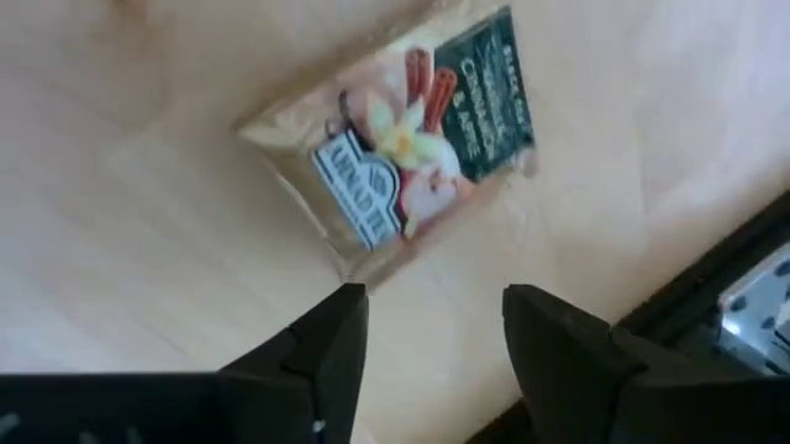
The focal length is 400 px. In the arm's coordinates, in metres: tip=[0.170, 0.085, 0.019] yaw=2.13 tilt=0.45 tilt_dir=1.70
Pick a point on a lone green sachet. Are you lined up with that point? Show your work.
Lone green sachet: pixel (405, 146)
Where the gripper would land: (388, 231)
Error right in the picture ≈ 0.006 m
Error up in the picture ≈ 0.030 m
Picture right, in the arm's axes = (cos(yaw), sin(yaw)) = (cos(2.13), sin(2.13)) = (-0.531, 0.848)
Picture up, in the arm's axes = (-sin(yaw), cos(yaw)) = (-0.848, -0.531)
Move = error right · picture right + error up · picture up = 0.006 · (-0.531, 0.848) + 0.030 · (-0.848, -0.531) = (-0.029, -0.011) m
Target = tip + move = (0.170, 0.085) + (-0.029, -0.011) = (0.141, 0.074) m
Distance to move = √((-0.029)² + (-0.011)²) = 0.031 m
Lined up (within 0.02 m)? 0.031 ≥ 0.02, so no
